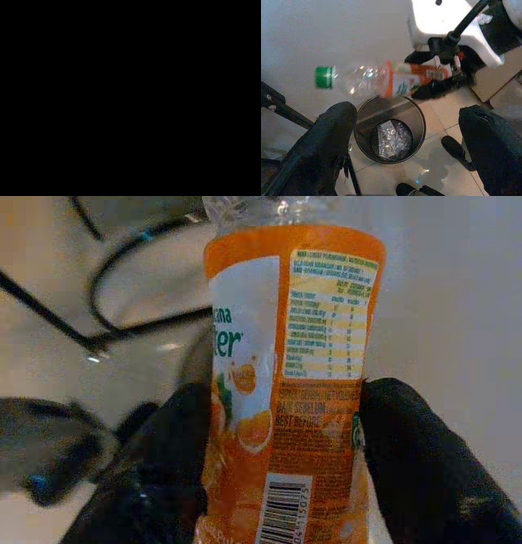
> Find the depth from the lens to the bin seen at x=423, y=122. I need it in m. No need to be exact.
around 0.63 m
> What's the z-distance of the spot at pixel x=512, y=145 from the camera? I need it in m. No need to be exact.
around 0.06 m
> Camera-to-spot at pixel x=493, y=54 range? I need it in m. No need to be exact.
around 0.15 m
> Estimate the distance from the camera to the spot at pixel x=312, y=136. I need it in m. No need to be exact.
around 0.07 m
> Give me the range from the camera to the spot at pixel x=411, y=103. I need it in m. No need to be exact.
around 0.69 m
